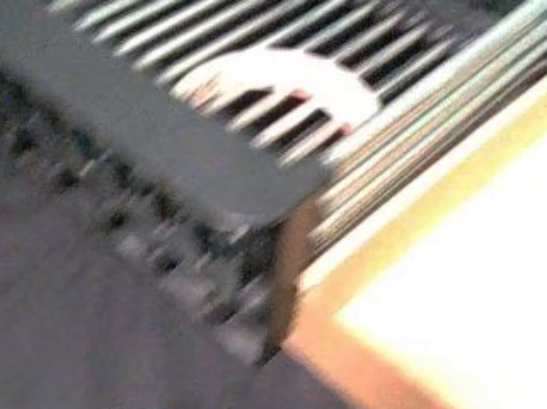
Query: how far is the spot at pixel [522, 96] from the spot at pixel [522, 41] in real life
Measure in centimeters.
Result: 2.4
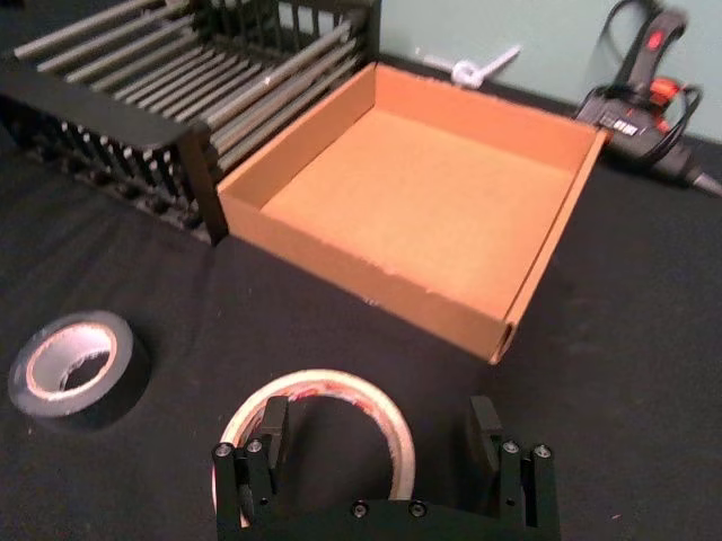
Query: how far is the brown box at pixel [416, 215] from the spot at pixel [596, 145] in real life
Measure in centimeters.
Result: 13.4
